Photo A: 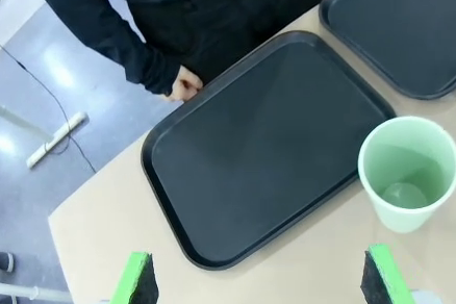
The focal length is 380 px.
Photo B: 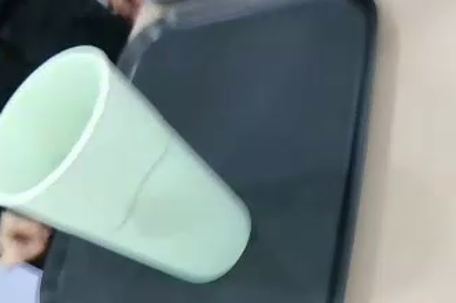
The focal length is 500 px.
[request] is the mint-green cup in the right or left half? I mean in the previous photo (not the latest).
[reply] right
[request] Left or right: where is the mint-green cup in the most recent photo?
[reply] left
